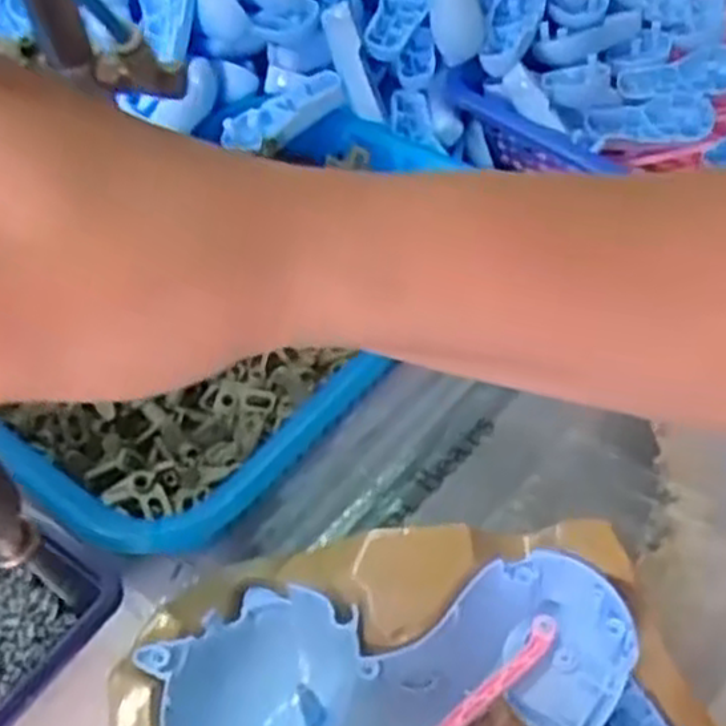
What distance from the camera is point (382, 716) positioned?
321mm

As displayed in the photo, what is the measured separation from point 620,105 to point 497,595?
0.305 metres

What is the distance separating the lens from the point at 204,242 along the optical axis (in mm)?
178

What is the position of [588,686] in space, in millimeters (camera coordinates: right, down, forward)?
(77, 111, 318)

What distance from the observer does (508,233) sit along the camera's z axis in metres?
0.212

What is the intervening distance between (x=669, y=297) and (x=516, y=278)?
0.133 ft

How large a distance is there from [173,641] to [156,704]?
2.2cm

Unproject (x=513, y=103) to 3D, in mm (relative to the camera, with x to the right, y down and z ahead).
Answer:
(80, -138, 498)

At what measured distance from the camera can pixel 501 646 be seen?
1.099ft

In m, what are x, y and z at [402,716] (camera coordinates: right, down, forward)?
(0.014, 0.122, 0.322)

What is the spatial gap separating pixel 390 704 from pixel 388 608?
1.28 inches

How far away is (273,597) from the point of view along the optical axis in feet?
1.160

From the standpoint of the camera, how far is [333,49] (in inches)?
19.77

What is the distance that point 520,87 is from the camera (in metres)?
0.491

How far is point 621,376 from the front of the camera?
237 mm

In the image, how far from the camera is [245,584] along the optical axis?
368 mm
